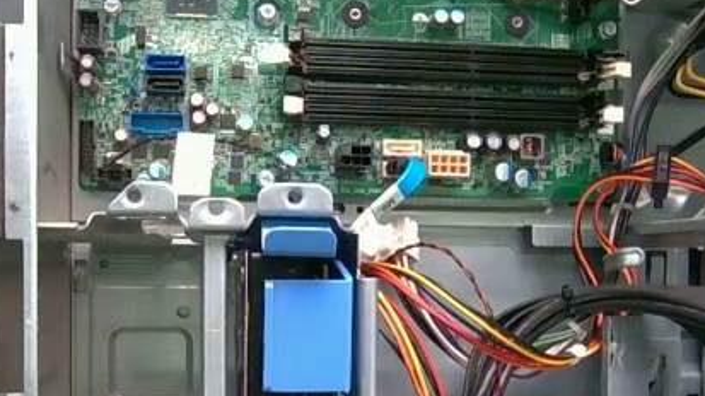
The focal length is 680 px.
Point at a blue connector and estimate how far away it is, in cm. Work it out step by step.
Location: (145, 123)
Endpoints: (128, 123), (183, 123)
Span in the image = 183 - 128 = 55 px
Physical span: about 2.3 cm
Depth = focal length * physical span / span in the image = 680 * 2.3 / 55 = 28.4 cm
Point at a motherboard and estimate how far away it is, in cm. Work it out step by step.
Location: (294, 14)
Endpoints: (75, 26), (617, 26)
Span in the image = 617 - 75 = 542 px
Physical span: about 23.9 cm
Depth = focal length * physical span / span in the image = 680 * 23.9 / 542 = 30.0 cm
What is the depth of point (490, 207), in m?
0.312
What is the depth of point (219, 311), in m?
0.157
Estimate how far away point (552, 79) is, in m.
0.298
